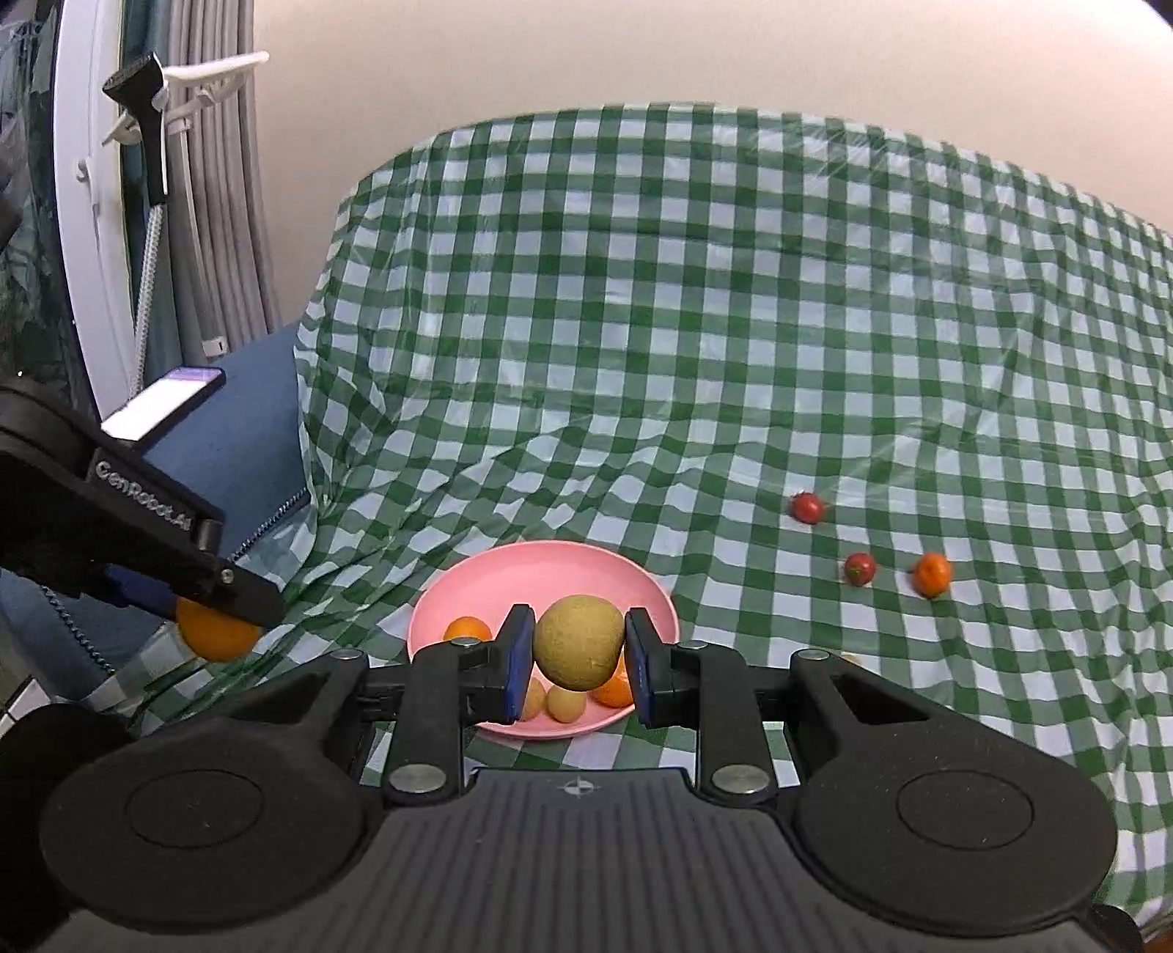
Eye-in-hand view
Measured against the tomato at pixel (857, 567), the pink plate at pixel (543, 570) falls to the left in the image.
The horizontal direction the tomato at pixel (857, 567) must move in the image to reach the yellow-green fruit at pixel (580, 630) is left.
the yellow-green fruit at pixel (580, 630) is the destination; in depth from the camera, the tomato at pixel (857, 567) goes closer
